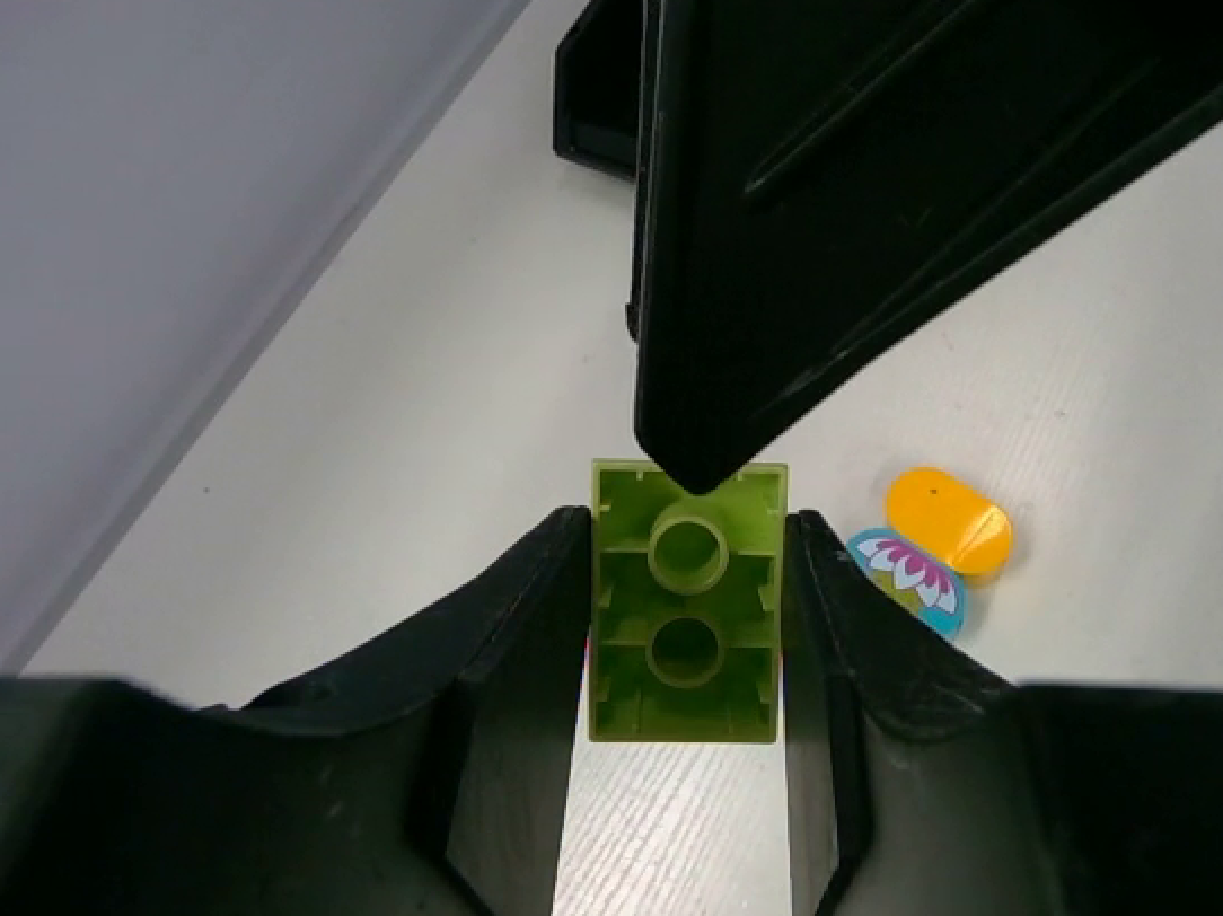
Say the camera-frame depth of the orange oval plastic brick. 0.413m
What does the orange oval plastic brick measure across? 0.035m
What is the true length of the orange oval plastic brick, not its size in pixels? 0.063m
